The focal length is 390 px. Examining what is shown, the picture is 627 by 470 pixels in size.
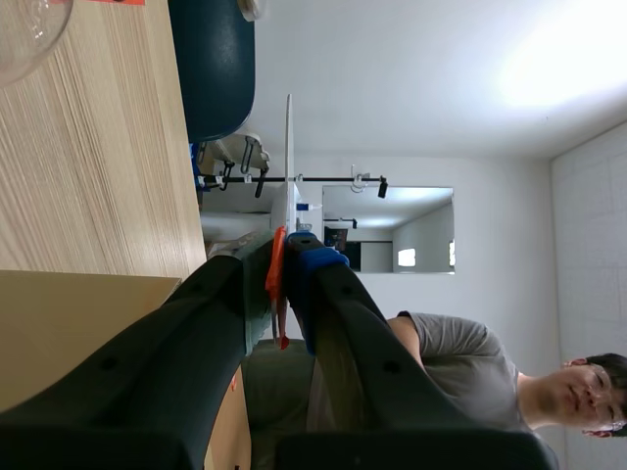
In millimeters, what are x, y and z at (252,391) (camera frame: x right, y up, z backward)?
(-190, -449, -1078)

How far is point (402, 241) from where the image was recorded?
107.64 inches

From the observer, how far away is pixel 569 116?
1.860m

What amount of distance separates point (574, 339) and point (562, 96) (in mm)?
1400

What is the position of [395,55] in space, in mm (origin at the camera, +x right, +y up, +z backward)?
(287, 670, -1436)

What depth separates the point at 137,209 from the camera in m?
0.352

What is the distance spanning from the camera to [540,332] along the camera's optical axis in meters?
2.365

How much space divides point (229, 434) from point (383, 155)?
2.046 meters

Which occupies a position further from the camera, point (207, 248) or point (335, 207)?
point (335, 207)

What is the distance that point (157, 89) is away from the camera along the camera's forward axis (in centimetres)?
39.0

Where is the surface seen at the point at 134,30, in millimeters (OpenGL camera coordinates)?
(-167, 183, -341)

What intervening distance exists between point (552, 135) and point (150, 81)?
7.479 feet

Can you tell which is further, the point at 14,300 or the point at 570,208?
the point at 570,208

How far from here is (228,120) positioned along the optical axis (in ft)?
1.750

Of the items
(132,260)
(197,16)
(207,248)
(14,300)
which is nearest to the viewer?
(14,300)

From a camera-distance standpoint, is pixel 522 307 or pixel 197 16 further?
pixel 522 307

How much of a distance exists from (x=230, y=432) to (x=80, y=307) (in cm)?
66.8

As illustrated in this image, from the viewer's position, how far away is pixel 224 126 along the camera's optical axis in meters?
0.534

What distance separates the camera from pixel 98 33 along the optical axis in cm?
28.6

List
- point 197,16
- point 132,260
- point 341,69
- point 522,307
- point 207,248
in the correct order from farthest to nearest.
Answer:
point 522,307, point 207,248, point 341,69, point 197,16, point 132,260

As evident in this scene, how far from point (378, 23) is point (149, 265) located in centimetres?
120.8

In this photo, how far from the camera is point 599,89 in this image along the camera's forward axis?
1618 millimetres

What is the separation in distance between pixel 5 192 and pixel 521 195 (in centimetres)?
269.4
